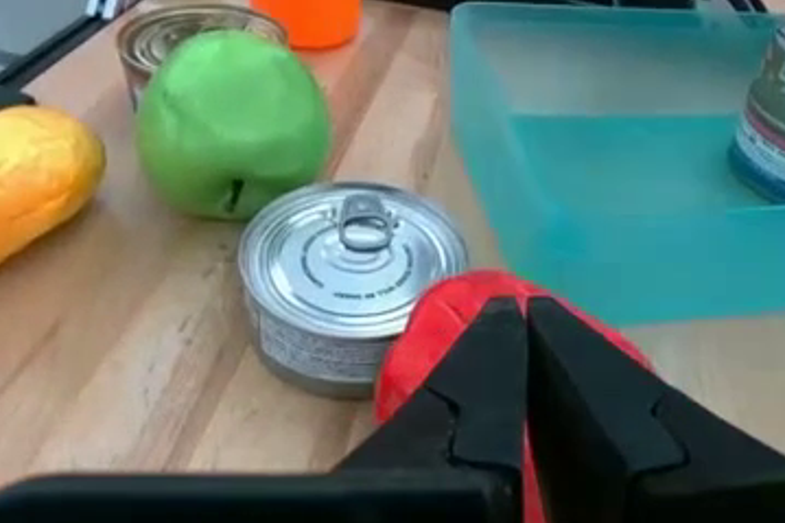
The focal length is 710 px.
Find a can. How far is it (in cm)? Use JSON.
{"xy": [350, 243], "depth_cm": 26.8}
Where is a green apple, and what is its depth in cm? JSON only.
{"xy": [235, 110], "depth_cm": 27.4}
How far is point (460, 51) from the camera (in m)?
0.363
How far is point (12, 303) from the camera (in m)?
0.266
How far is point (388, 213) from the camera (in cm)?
28.4
